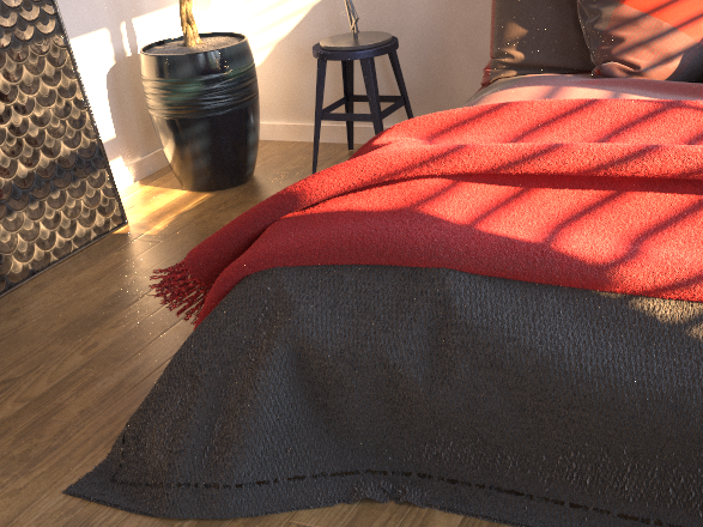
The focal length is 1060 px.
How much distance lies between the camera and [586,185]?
218 cm

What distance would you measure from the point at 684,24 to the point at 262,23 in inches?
83.3

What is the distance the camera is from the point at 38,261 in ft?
11.8

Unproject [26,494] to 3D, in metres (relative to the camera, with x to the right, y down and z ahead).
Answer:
(-0.72, 0.51, 2.35)

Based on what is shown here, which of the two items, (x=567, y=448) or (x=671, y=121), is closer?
(x=567, y=448)

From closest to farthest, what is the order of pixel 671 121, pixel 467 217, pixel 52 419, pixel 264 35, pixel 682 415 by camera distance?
pixel 682 415 < pixel 467 217 < pixel 671 121 < pixel 52 419 < pixel 264 35

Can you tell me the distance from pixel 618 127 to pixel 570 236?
17.3 inches

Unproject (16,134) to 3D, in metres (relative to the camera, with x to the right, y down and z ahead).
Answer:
(-1.09, -0.41, 3.55)

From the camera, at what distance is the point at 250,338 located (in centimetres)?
222

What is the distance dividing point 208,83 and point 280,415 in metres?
2.12

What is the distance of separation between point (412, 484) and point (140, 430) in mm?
626

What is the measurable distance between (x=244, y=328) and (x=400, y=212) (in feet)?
1.33

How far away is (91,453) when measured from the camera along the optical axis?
2.48 meters

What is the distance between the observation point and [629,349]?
1.88 m

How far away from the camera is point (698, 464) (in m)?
1.84

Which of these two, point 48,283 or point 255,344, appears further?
point 48,283

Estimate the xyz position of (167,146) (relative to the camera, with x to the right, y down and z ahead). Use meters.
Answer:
(-0.71, -0.45, 4.17)

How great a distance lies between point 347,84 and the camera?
14.5 ft

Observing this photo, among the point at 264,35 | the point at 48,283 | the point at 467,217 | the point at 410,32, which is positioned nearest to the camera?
the point at 467,217

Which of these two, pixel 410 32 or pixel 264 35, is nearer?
pixel 410 32

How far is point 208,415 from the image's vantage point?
2219mm

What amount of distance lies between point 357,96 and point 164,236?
3.55 ft

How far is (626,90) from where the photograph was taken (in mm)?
2889
